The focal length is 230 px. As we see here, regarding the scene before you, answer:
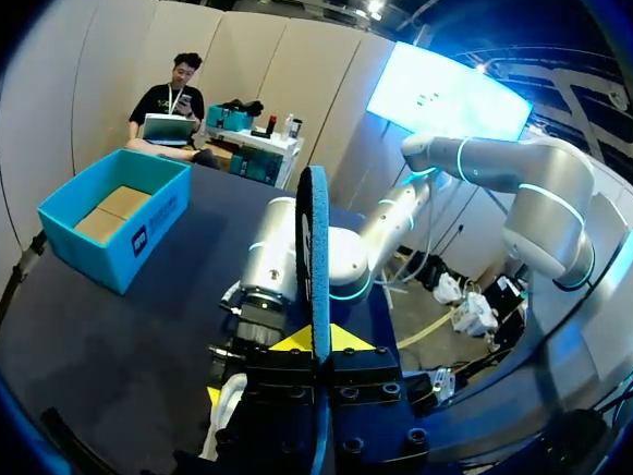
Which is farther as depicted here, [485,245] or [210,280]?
[485,245]

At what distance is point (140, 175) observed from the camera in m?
0.562

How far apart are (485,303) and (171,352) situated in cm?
254.3

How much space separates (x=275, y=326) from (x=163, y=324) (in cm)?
24.6

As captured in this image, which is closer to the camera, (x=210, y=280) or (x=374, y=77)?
(x=210, y=280)

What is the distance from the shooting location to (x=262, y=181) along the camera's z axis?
1.792 metres

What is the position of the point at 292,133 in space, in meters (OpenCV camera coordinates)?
(-0.206, -0.873, 1.793)

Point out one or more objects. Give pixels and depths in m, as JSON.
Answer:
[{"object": "shoe", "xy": [222, 417], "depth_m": 0.218}, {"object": "insole", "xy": [318, 254], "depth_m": 0.086}]

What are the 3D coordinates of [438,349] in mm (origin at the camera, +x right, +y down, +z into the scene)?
(987, 914, 1527)

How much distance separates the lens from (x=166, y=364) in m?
0.297

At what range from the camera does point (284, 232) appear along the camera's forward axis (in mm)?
382

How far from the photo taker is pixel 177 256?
0.489 m

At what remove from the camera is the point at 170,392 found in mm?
261

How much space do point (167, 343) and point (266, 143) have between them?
59.61 inches

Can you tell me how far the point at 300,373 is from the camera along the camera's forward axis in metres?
0.077

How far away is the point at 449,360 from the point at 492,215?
152.2 centimetres

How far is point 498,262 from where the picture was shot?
206.2 cm
